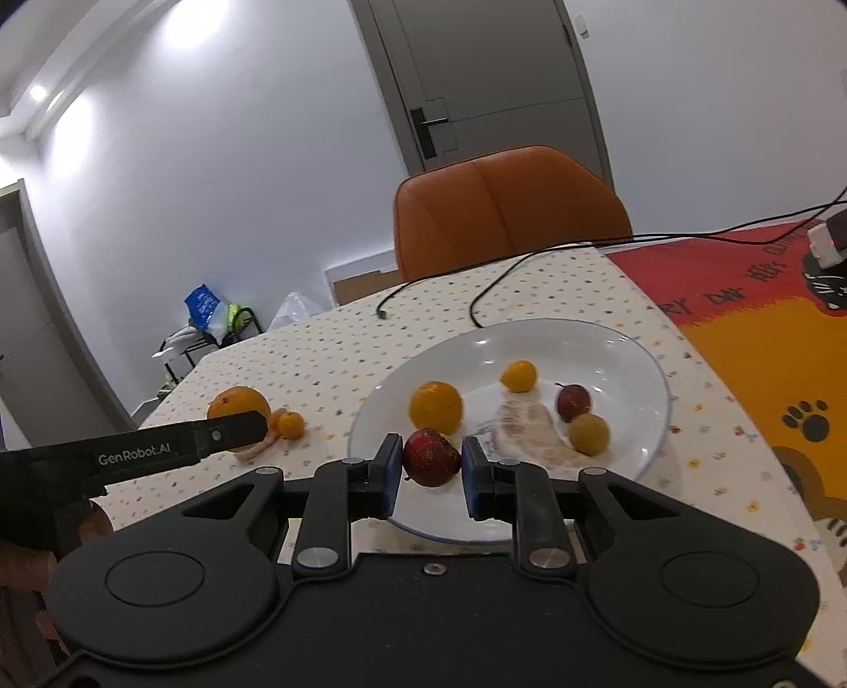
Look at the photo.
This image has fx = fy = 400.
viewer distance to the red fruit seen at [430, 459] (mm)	127
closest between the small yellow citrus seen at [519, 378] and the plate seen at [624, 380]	plate
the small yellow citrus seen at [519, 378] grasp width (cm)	2.6
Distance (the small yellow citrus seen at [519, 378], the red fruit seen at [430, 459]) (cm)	17.4
